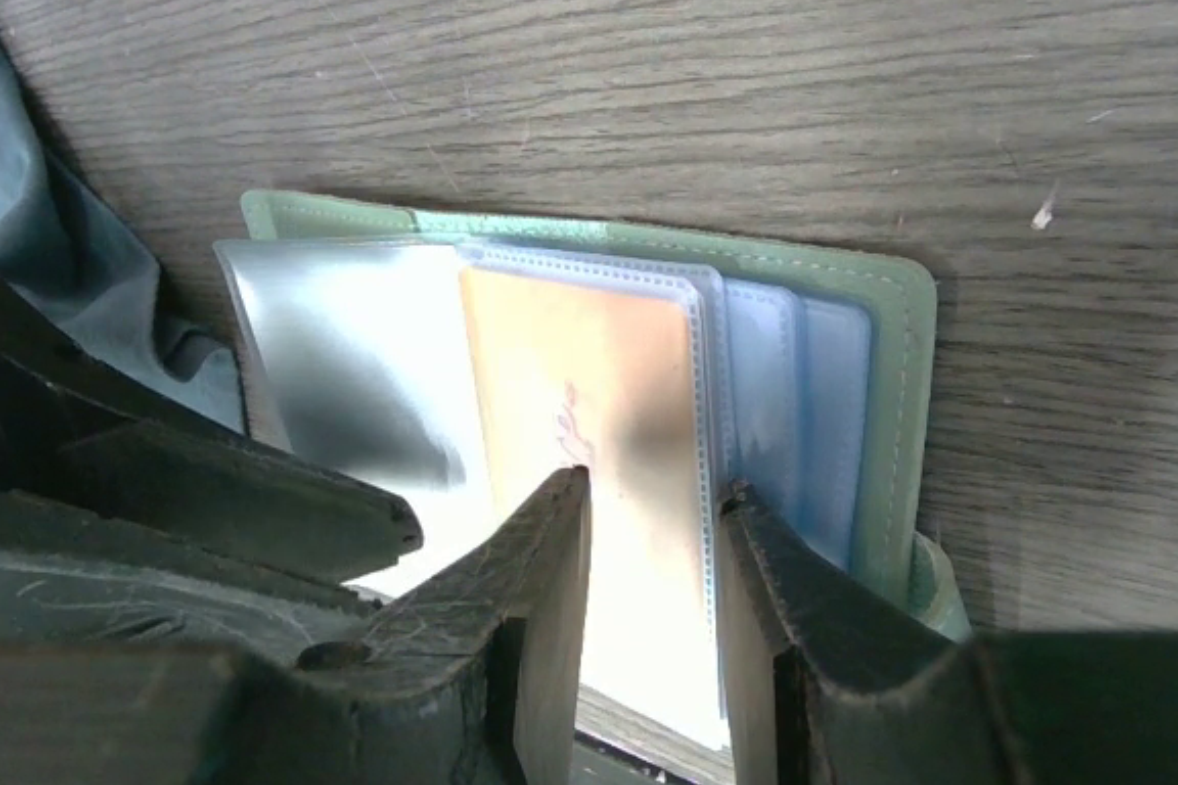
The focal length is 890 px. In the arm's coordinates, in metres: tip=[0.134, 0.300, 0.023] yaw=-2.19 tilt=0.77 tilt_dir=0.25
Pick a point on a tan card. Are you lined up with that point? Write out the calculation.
Tan card: pixel (585, 371)
Going straight down, the gripper lands at: (662, 490)
Gap right in the image ≈ -0.016 m
Gap up in the image ≈ 0.018 m
Image right, in the arm's axes = (cos(yaw), sin(yaw)) = (cos(-2.19), sin(-2.19)) = (-0.580, -0.814)
Image up, in the arm's axes = (-sin(yaw), cos(yaw)) = (0.814, -0.580)
Move = gap right × image right + gap up × image up = -0.016 × (-0.580, -0.814) + 0.018 × (0.814, -0.580) = (0.024, 0.003) m
Goal = tip + move = (0.134, 0.300) + (0.024, 0.003) = (0.158, 0.303) m
Length of the move = √(0.024² + 0.003²) = 0.024 m
Lined up (within 0.02 m)? 0.024 ≥ 0.02, so no
